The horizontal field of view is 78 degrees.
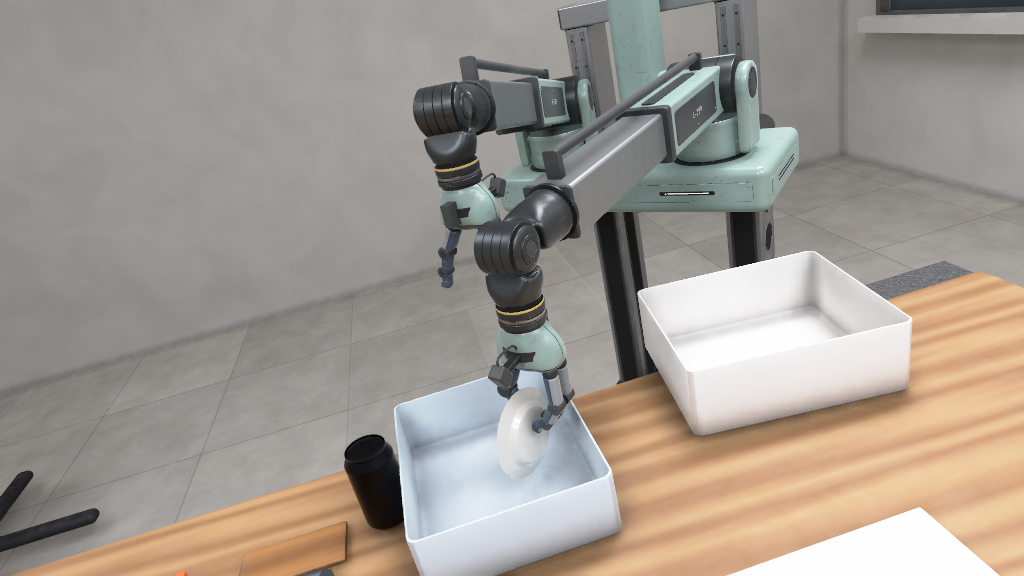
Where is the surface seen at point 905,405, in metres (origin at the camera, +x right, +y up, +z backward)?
(0.519, -0.155, -0.839)

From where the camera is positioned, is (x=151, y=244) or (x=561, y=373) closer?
(x=561, y=373)

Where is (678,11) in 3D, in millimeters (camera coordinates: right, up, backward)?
(922, 1532, -3526)

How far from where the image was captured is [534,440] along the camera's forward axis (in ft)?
2.720

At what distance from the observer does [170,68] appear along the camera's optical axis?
3.113m

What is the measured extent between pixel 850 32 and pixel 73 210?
438.6 centimetres

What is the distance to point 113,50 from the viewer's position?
3.035 meters

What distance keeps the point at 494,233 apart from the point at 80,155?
3315mm

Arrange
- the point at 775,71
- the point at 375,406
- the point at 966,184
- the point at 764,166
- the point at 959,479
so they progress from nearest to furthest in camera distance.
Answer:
1. the point at 959,479
2. the point at 764,166
3. the point at 375,406
4. the point at 966,184
5. the point at 775,71

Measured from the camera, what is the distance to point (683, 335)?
3.592 ft

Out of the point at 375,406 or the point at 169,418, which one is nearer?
the point at 375,406

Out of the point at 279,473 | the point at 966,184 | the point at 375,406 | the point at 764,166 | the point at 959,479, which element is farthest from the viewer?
the point at 966,184

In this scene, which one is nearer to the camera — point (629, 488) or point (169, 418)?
point (629, 488)

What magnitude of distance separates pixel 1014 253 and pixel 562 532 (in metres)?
2.757

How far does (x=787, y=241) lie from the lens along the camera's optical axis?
10.281ft

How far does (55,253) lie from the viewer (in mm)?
3315

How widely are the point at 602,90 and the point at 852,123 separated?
3.074m

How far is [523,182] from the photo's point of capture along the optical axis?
141.7 cm

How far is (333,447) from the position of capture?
2.394 metres

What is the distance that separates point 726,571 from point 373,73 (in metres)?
3.143

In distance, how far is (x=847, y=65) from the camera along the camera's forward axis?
3817 millimetres

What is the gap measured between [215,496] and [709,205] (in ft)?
6.585

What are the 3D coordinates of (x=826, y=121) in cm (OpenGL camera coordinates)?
(196.2, 103.9, -397.0)
